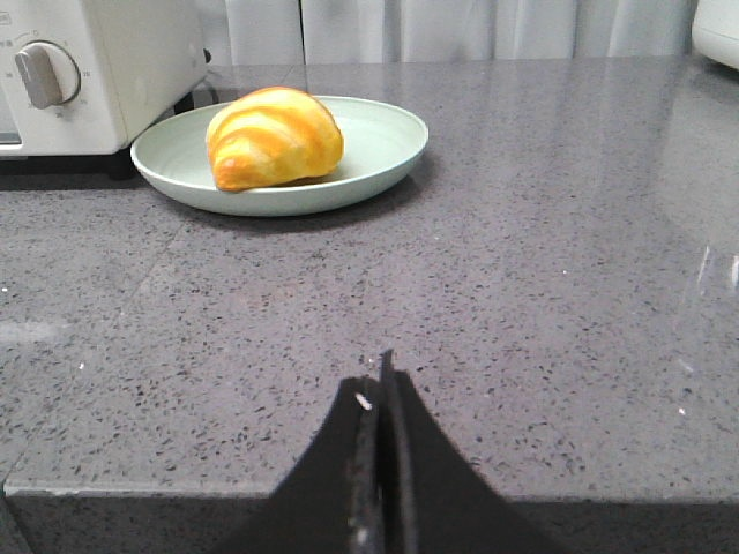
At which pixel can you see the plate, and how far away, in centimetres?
(382,155), 40 cm
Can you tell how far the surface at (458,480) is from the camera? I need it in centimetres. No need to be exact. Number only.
8
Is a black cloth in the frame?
no
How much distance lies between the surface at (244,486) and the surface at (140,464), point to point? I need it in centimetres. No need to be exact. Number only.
4
